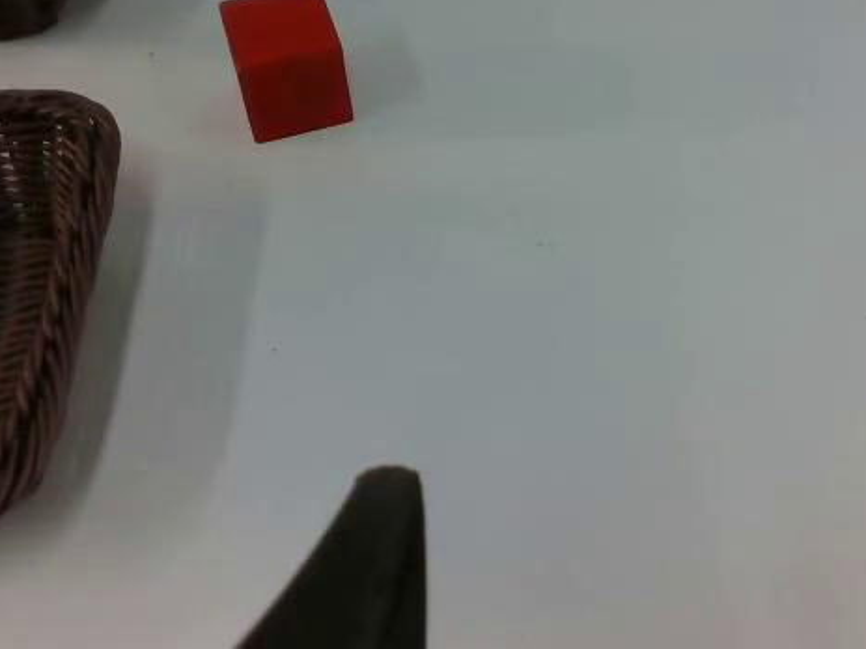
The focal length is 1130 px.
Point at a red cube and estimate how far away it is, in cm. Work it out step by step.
Position in the image: (284, 62)
Opposite edges: (238, 74), (341, 48)
Size in pixels = sqrt((341 - 238)^2 + (74 - 48)^2) = 106 px
Real size ≈ 4.8 cm
Depth = focal length * real size / size in pixels = 1130 * 4.8 / 106 = 51.2 cm
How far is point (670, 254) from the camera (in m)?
0.492
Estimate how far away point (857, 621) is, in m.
0.387
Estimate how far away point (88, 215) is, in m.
0.434
